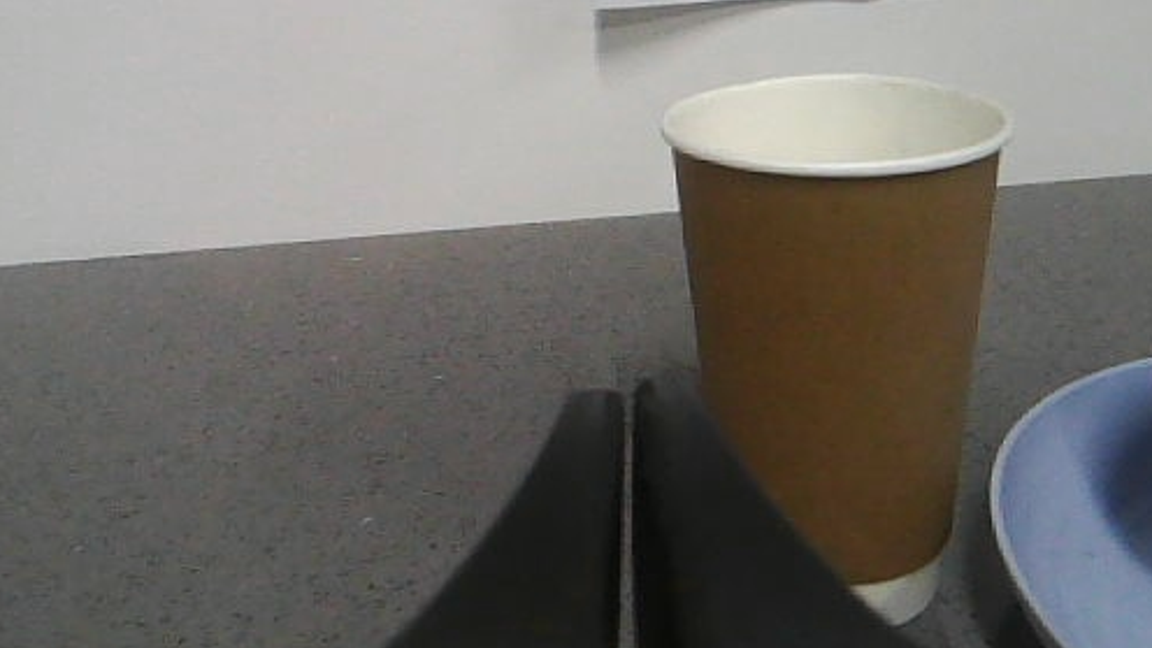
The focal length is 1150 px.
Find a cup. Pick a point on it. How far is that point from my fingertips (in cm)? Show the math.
Where the fingertips would meet: pixel (628, 460), depth ≈ 12.0 cm
Cup: pixel (834, 191), depth ≈ 24.9 cm
Forward = object depth - fingertip depth = 24.9 - 12.0 = 12.9 cm
Right of the fingertips ≈ 4.5 cm
Down from the fingertips ≈ -2.6 cm
Straight-line distance = sqrt(forward^2 + right^2 + down^2) = sqrt(12.9^2 + 4.5^2 + (-2.6)^2) = 13.9 cm
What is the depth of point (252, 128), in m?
0.60
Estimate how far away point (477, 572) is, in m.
0.08
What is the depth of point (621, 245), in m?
0.58
